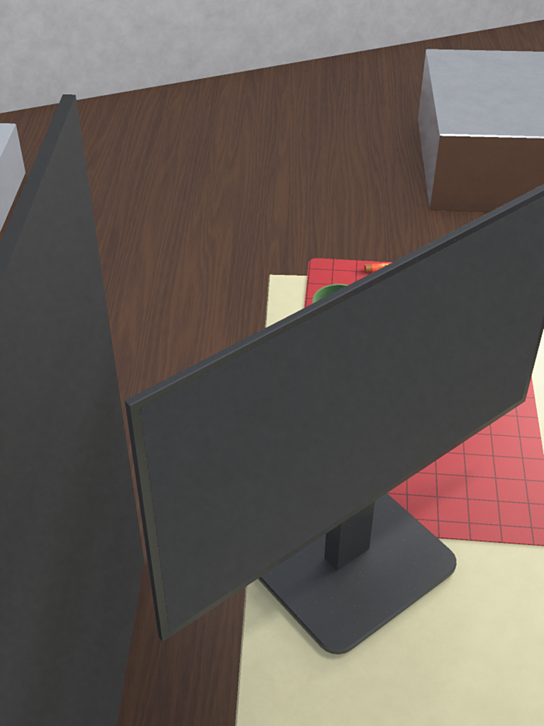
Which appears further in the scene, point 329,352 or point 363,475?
point 363,475

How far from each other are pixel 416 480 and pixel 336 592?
223 mm

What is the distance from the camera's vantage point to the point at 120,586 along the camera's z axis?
78.45 inches

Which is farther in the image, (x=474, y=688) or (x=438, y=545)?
(x=438, y=545)

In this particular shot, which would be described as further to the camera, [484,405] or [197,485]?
[484,405]

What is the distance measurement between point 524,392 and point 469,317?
0.251 meters

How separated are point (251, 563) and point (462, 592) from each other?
31.6 cm

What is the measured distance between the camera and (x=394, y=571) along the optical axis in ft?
4.011

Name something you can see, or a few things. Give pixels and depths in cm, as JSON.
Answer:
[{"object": "monitor", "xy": [337, 434], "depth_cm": 101.5}]

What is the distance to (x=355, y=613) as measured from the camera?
3.866 ft

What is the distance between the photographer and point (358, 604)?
1188 mm

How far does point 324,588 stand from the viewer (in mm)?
1204

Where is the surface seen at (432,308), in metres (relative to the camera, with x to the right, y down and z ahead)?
(0.165, -0.056, 0.996)

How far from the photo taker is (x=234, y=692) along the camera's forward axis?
2.057 metres

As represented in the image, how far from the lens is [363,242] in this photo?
10.617 feet

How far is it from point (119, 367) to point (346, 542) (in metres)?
1.692

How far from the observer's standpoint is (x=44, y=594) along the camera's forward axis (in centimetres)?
139.4

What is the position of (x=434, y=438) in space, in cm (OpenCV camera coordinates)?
(19.6, 9.1, 116.8)
